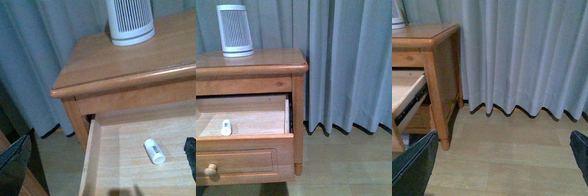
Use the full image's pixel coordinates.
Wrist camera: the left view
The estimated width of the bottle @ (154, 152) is 3 centimetres.
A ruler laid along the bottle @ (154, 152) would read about 7 centimetres.
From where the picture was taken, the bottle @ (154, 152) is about 44 centimetres away.
